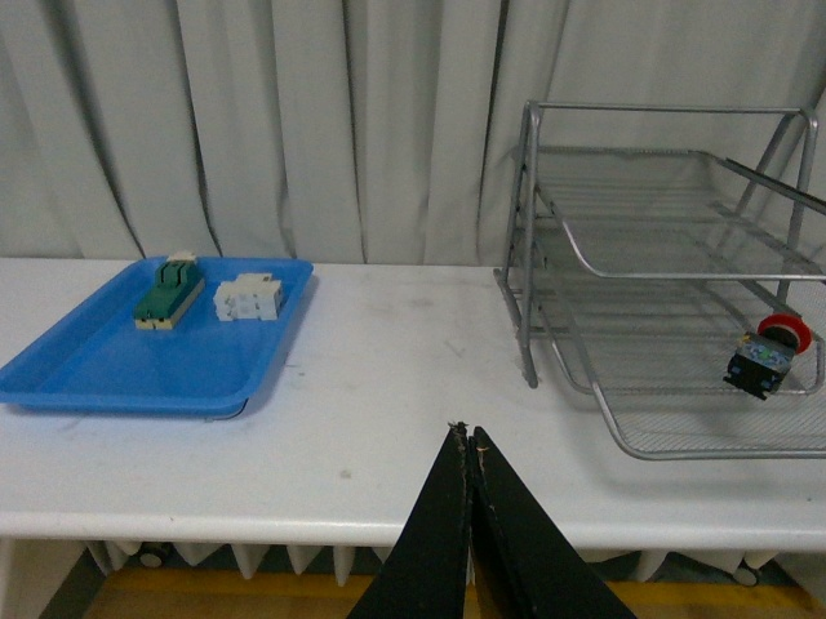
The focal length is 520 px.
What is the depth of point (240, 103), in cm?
63.2
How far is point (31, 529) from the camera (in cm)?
38.4
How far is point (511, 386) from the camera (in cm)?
53.2
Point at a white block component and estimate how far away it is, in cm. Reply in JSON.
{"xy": [253, 295], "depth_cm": 63.7}
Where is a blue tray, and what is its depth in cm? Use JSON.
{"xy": [96, 364], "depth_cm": 56.2}
